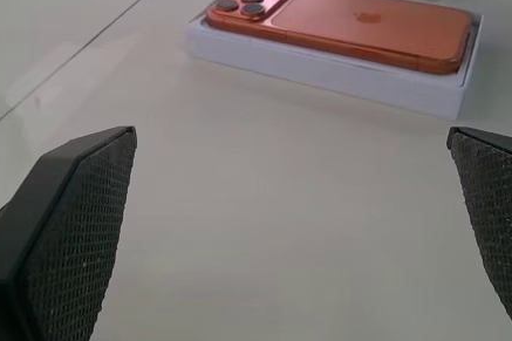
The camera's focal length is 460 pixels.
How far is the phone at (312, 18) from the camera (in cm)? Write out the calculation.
Physical size ≈ 15.4 cm
Endpoints: (215, 2), (465, 44)
Size in the image = √((465 − 215)² + (44 − 2)²) = 254 px
Depth = focal length × physical size / size in the image = 460 × 15.4 / 254 = 27.9 cm
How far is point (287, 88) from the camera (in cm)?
27.7
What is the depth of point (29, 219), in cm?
6.3
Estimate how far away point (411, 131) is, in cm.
23.9
